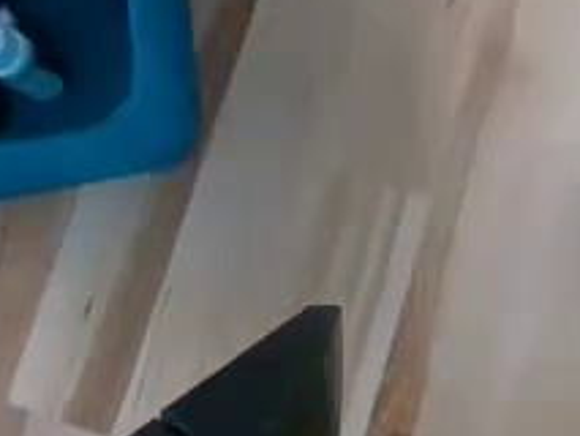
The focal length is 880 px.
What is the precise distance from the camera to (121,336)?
33.3cm

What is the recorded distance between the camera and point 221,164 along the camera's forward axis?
335 millimetres

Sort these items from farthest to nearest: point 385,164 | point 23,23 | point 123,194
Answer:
point 23,23
point 123,194
point 385,164

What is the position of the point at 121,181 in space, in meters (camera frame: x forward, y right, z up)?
(0.346, -0.062, 0.014)

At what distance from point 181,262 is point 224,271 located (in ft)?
0.056

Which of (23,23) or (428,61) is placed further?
(23,23)

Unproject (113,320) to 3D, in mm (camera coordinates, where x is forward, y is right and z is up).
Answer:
(335, -63, -37)

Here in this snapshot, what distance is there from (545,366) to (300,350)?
216 mm

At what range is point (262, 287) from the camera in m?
0.322

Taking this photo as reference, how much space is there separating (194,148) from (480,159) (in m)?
0.107

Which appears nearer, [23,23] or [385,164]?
[385,164]

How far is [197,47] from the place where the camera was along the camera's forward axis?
0.348 meters

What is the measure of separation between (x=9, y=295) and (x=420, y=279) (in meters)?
0.156

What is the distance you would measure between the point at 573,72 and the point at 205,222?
144mm

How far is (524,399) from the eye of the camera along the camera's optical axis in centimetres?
28.8

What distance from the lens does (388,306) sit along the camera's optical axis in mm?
308

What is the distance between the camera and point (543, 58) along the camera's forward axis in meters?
0.309

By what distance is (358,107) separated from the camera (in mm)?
325

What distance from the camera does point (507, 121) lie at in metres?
0.308

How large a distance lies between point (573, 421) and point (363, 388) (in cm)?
7.2

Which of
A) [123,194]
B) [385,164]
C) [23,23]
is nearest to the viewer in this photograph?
[385,164]

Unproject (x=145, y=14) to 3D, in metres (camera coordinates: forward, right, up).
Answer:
(0.304, -0.047, 0.068)
